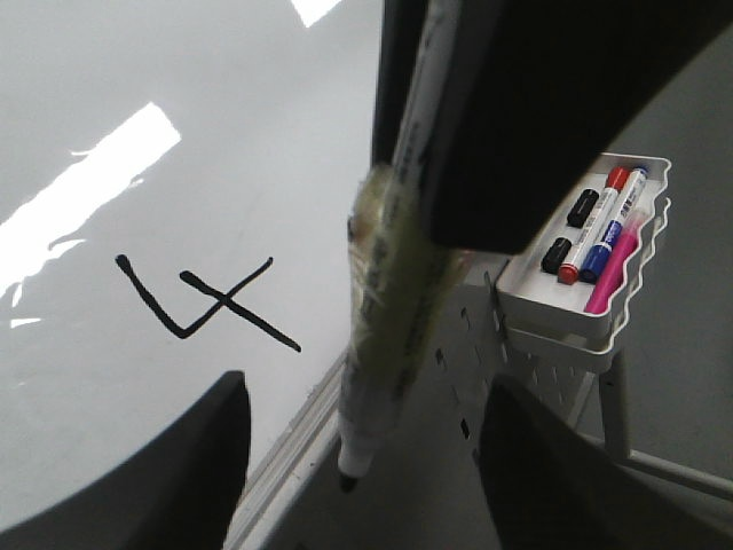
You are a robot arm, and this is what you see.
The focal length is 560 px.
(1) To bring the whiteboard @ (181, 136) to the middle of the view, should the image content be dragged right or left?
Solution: Right.
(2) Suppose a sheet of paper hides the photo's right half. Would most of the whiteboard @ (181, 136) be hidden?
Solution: No.
